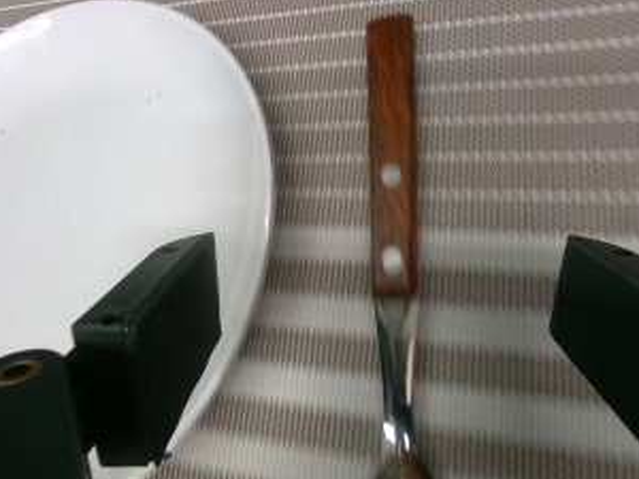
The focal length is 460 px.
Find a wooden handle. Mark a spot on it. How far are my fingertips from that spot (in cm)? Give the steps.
Where the fingertips would meet: pixel (376, 277), depth ~ 11.2 cm
Wooden handle: pixel (388, 32), depth ~ 15.4 cm
Ahead = object depth - fingertip depth = 15.4 - 11.2 = 4.2 cm
Right of the fingertips ~ 0.8 cm
Down from the fingertips ~ -7.9 cm
Total distance = sqrt(ahead**2 + right**2 + down**2) = sqrt(4.2**2 + 0.8**2 + (-7.9)**2) = 9.0 cm
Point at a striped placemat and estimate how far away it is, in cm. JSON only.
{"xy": [605, 94], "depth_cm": 13.8}
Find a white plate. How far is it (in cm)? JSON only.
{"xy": [82, 152], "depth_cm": 18.8}
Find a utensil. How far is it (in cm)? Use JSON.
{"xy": [401, 477], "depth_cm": 12.6}
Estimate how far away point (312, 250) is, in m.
0.152
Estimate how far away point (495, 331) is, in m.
0.130
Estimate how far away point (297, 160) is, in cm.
16.3
